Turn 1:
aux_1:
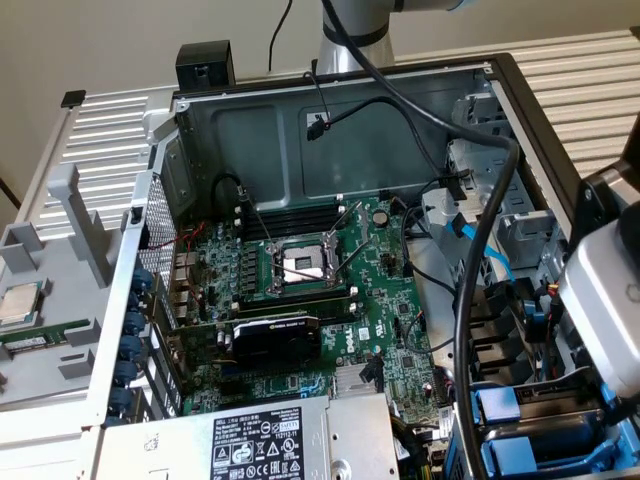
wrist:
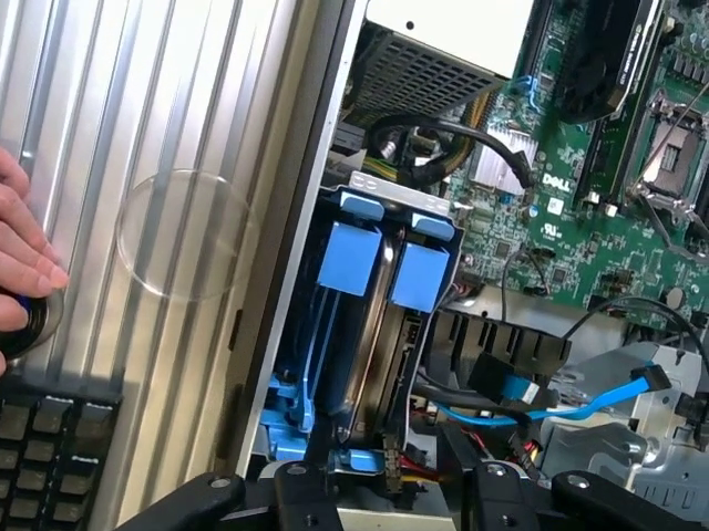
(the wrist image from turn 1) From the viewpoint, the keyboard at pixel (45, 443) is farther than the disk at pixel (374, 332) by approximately 9 cm.
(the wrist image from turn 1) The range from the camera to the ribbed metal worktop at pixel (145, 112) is 30 cm.
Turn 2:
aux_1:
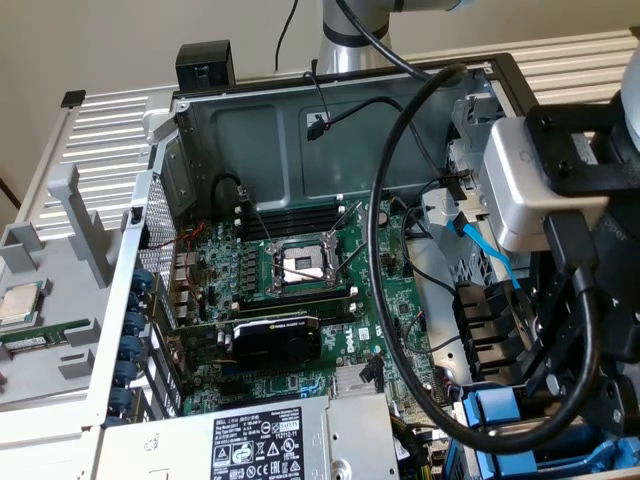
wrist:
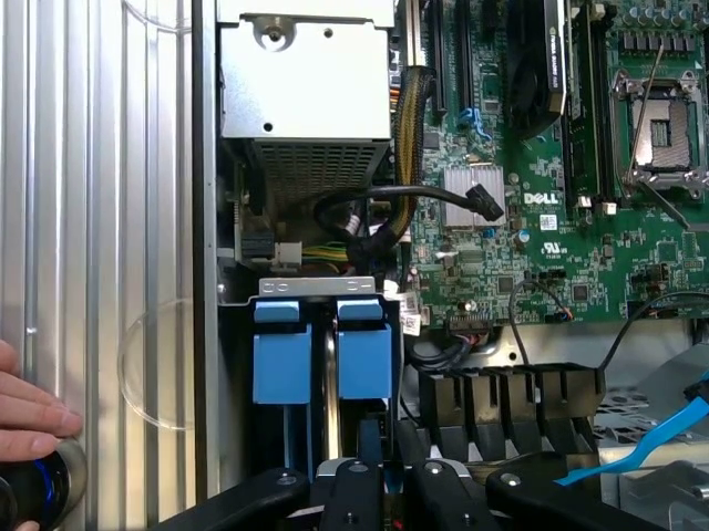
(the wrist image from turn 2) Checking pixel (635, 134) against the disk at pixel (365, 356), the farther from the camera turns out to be pixel (635, 134).
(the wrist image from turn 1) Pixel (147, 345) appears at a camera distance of 32 cm.
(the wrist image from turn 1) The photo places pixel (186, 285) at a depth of 32 cm.
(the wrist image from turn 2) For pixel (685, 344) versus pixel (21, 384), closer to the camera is pixel (21, 384).
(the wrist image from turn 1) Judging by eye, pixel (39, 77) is 28 cm from the camera.
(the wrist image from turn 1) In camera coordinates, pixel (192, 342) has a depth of 32 cm.
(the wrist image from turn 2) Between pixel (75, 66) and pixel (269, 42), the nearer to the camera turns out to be pixel (269, 42).
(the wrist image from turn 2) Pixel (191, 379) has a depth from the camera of 32 cm.
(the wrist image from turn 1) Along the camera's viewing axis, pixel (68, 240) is 30 cm out.
